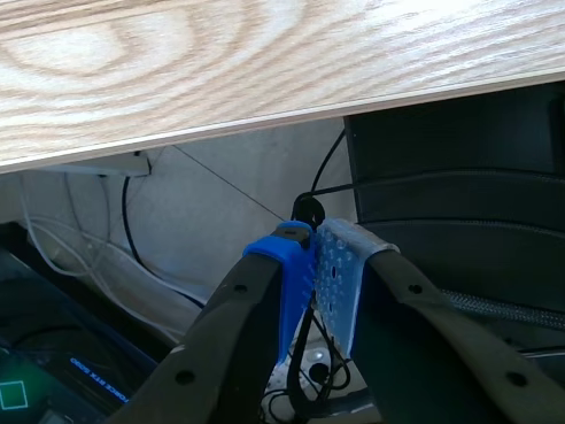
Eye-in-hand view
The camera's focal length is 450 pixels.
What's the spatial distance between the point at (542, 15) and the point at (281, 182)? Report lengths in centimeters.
Somewhere around 74.3 cm.
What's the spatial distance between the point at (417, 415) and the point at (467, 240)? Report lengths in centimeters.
Somewhere around 30.2 cm.
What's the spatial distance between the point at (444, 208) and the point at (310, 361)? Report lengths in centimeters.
Somewhere around 58.1 cm.
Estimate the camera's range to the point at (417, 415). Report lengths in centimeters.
8.2 cm, roughly.
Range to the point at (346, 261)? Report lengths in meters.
Depth: 0.108 m.
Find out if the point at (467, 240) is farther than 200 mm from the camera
Yes
